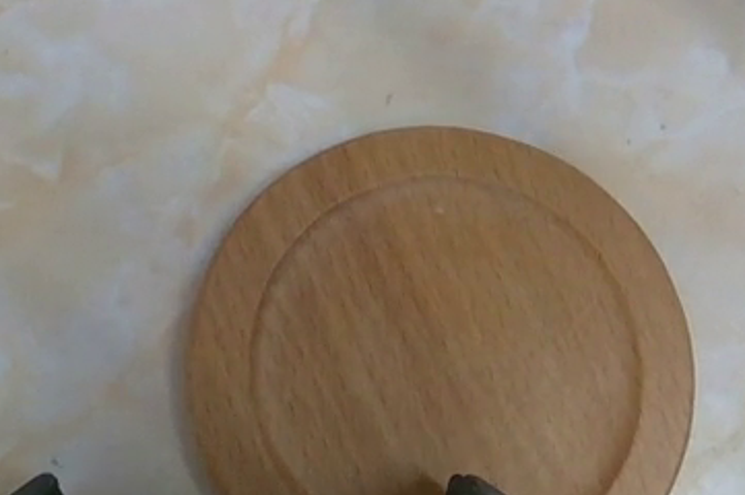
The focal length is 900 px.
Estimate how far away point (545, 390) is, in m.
0.159
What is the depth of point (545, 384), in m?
0.159
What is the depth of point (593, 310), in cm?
16.0
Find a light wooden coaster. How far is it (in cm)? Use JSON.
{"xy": [438, 372], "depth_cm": 15.8}
